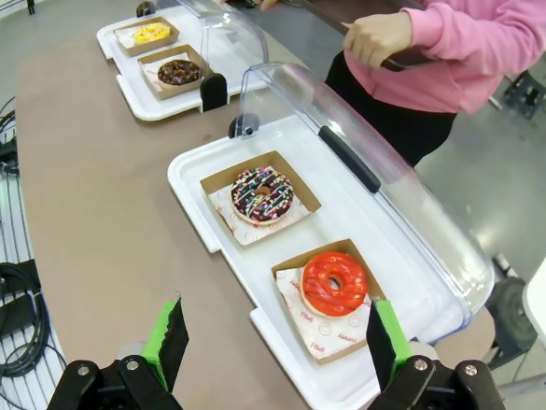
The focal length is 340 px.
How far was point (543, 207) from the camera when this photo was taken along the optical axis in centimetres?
196.1

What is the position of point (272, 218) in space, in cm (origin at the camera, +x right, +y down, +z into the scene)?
(-0.1, 1.9, 48.6)

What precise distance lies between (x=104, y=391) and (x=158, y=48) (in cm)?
83.2

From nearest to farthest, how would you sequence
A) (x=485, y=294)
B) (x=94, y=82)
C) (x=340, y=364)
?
(x=485, y=294) → (x=340, y=364) → (x=94, y=82)

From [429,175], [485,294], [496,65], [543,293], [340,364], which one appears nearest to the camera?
[485,294]

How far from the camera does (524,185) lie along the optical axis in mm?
2049

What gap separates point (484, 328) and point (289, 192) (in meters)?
0.403

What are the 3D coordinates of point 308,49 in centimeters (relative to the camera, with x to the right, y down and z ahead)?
(28.5, -124.8, 250.3)

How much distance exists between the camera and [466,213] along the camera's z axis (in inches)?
71.17

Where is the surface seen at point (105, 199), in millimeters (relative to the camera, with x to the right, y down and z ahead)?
(-272, -10, 502)

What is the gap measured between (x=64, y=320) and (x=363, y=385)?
0.413 m

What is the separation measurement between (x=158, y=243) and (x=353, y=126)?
31.6 centimetres

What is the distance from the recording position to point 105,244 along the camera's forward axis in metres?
0.461

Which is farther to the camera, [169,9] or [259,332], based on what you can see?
[169,9]

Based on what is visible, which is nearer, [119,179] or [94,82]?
[119,179]

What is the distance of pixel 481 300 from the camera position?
0.284m

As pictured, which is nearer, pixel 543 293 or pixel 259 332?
pixel 259 332

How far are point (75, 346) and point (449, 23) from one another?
69.2 cm

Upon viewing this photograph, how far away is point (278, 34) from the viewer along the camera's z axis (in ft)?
8.507

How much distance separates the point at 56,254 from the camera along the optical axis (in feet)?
1.437

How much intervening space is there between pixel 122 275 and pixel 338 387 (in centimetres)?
33.0

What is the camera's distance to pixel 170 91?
63.0cm

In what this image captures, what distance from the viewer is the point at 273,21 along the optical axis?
2.711 meters
